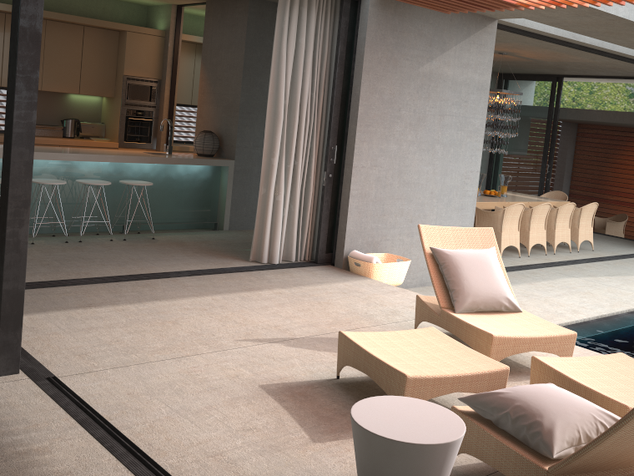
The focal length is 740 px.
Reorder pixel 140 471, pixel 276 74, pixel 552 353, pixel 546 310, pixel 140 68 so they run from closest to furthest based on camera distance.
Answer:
pixel 140 471 → pixel 552 353 → pixel 276 74 → pixel 546 310 → pixel 140 68

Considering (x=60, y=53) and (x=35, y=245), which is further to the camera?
(x=60, y=53)

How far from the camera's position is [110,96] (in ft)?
34.3

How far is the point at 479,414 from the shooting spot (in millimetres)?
3511

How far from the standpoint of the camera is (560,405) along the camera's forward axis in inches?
129

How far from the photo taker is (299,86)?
24.6ft

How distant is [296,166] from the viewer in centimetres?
767

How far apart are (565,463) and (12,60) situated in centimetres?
326

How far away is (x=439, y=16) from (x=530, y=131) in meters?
8.87

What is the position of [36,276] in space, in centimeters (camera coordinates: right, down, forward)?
(-235, 32, 623)

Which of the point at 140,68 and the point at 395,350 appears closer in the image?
the point at 395,350

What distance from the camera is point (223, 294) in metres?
6.35

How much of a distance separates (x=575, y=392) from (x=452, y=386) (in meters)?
0.69

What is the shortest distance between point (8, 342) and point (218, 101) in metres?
5.96

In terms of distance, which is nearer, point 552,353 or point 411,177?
point 552,353

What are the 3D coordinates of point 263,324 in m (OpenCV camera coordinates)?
(-0.40, 0.64, 5.59)

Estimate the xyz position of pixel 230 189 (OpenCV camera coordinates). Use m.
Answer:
(-1.10, -0.62, 9.35)

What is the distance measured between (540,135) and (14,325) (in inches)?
551

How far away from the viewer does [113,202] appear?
852 centimetres

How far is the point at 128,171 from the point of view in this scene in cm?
857

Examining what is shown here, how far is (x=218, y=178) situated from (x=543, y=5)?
181 inches

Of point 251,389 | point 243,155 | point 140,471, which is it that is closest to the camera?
point 140,471

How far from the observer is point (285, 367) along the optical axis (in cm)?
472
